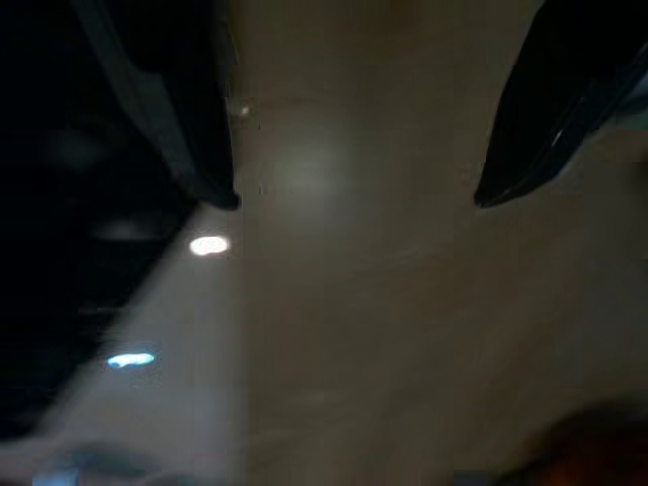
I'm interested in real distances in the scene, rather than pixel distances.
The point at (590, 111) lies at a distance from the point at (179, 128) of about 7.0 cm.
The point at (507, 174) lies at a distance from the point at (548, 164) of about 1.2 cm.
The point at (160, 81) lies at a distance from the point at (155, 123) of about 0.8 cm.
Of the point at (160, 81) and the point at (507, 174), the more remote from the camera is the point at (507, 174).
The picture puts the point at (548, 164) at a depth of 7.9 cm.
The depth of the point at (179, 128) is 6.9 cm.
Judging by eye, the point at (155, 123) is 6.8 cm from the camera.
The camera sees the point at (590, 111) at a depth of 6.7 cm.
